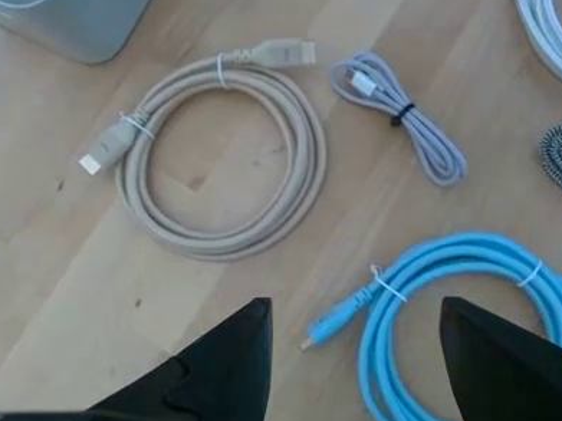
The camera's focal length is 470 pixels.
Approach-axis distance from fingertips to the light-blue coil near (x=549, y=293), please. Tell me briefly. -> The light-blue coil near (x=549, y=293): 6.0 inches.
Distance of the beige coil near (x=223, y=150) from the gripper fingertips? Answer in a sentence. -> That's about 9.4 inches.
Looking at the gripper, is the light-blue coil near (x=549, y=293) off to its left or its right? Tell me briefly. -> Easy: right.
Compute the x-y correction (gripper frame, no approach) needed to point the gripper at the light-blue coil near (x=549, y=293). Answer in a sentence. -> Move 5.2 inches to the right and 2.9 inches down.
